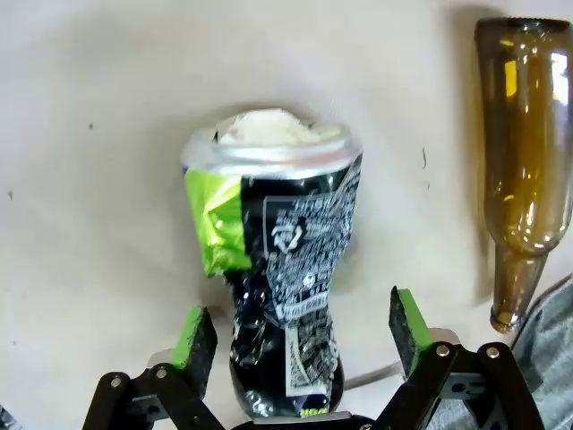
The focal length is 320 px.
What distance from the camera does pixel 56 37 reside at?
84 mm

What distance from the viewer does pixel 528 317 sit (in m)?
0.250

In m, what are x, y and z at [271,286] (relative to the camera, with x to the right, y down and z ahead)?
(-0.005, 0.021, 0.103)

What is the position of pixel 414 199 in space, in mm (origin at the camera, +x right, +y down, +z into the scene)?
(63, -10, 153)

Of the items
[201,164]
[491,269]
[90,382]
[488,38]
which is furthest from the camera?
[491,269]

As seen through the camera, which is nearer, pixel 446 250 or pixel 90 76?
pixel 90 76

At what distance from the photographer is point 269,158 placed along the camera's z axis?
8.5 cm

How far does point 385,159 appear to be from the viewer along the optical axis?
140mm

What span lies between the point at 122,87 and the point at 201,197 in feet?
0.186

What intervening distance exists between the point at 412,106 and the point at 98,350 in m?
0.200

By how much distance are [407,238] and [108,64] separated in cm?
15.9

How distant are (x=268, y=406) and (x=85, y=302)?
98 millimetres

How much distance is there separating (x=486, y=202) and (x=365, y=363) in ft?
0.422

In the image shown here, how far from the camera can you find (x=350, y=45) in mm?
114

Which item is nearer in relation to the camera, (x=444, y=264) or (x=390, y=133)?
(x=390, y=133)

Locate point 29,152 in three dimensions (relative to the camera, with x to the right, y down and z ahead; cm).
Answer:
(-10.3, -2.7, 9.9)

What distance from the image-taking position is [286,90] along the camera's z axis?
0.117m

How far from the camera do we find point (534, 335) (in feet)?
0.791

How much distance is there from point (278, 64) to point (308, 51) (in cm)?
1.3

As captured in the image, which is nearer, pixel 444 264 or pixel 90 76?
pixel 90 76

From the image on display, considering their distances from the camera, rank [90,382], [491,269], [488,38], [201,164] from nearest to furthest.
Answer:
[201,164] < [488,38] < [90,382] < [491,269]

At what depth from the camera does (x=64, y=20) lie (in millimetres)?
82

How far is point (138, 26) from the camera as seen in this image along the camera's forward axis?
9.3cm
